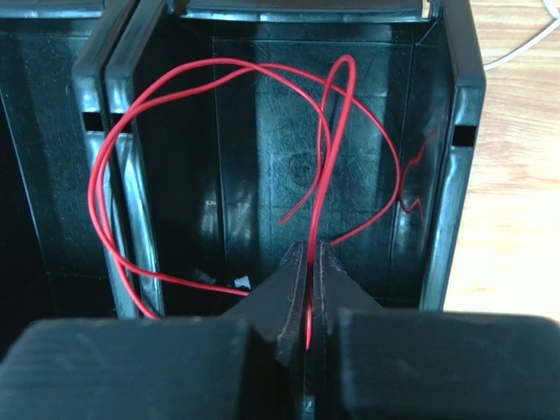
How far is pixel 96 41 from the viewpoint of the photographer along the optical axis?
13.1 centimetres

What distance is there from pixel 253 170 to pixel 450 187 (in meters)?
0.12

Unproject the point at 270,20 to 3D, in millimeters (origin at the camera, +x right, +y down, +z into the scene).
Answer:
(-3, -71, 141)

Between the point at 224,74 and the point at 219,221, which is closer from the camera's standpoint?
the point at 224,74

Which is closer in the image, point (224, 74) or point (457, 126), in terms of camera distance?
point (457, 126)

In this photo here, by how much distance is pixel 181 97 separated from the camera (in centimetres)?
15.9

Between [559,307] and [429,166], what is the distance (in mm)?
166

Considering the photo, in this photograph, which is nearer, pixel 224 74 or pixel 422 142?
pixel 422 142

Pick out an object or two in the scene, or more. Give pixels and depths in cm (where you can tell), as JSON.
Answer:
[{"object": "red cable", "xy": [323, 188]}, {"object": "divider", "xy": [128, 182], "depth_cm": 13.7}]

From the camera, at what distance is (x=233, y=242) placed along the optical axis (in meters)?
0.23

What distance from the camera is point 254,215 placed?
0.723 feet

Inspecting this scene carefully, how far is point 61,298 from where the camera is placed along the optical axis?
0.23 m

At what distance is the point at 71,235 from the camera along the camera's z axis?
0.24 m

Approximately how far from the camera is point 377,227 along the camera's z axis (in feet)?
0.68

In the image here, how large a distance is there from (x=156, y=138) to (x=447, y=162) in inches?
4.03

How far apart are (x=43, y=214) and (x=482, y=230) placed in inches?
10.36

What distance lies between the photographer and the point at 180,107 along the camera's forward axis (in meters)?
0.16

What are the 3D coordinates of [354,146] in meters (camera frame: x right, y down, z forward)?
(0.040, -0.033, 0.195)
